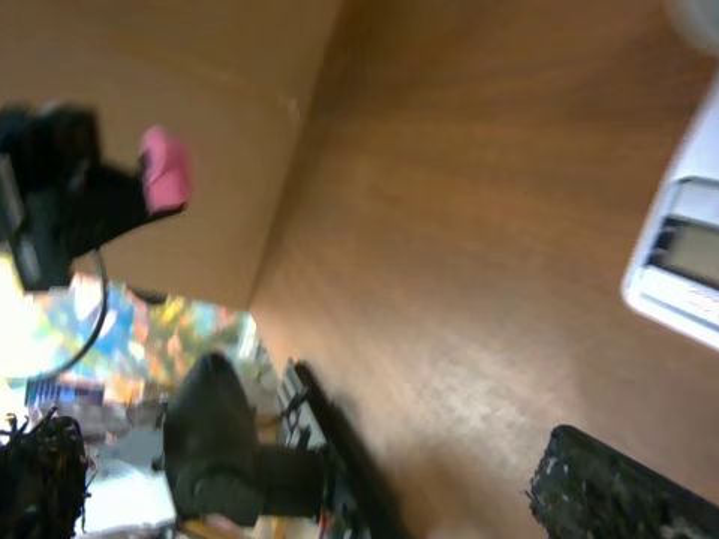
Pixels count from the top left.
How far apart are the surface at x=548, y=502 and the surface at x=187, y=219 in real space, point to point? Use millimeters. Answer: 852 mm
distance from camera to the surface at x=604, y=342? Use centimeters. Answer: 26.4 cm
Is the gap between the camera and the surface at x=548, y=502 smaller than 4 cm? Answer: no
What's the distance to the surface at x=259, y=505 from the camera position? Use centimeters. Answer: 37.5 cm
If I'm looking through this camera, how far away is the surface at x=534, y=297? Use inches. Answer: 12.3 in
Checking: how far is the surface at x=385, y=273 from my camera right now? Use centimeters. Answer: 48.8 cm
